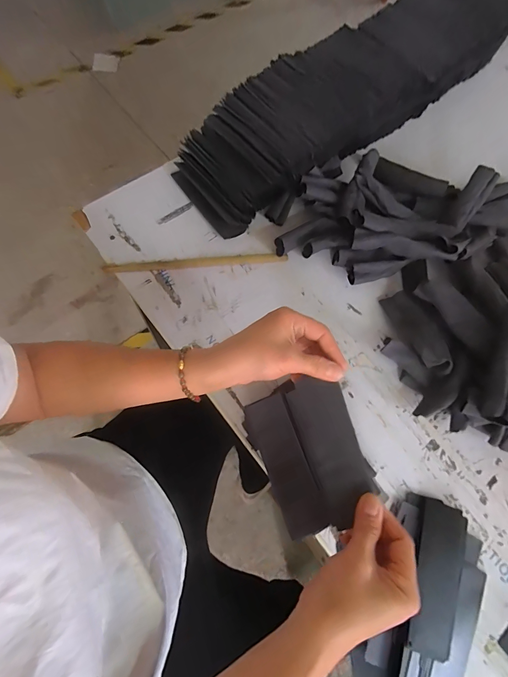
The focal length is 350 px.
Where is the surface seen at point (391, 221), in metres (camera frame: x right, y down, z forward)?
(0.197, -0.167, 0.505)

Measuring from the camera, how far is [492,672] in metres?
0.370

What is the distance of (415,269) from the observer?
1.919 ft

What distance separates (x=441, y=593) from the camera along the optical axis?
1.259 ft

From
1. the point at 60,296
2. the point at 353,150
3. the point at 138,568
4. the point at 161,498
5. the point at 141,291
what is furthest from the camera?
the point at 60,296

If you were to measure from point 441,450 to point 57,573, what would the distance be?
443 mm

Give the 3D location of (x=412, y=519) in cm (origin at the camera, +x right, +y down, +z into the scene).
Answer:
(19.3, 22.1, 41.3)

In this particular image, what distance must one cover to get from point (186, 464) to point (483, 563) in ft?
1.415

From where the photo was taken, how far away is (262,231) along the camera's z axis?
21.80 inches

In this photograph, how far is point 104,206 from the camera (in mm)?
540

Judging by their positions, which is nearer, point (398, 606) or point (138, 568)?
point (398, 606)

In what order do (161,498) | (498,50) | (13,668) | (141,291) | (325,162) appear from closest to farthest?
(13,668) < (161,498) < (141,291) < (325,162) < (498,50)

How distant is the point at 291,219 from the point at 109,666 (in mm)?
575

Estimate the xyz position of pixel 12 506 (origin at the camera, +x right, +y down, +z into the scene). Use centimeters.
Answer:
(-15.3, 10.7, 21.2)

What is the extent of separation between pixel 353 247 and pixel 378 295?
3.26 inches

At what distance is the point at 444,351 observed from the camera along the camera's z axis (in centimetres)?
44.7

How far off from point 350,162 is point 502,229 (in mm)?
267

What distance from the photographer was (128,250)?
0.518 m

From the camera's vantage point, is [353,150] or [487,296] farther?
[353,150]

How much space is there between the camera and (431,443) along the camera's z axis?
45.5cm

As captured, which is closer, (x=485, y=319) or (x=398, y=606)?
(x=398, y=606)

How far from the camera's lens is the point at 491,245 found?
0.549 metres

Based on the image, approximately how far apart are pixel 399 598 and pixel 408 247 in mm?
418
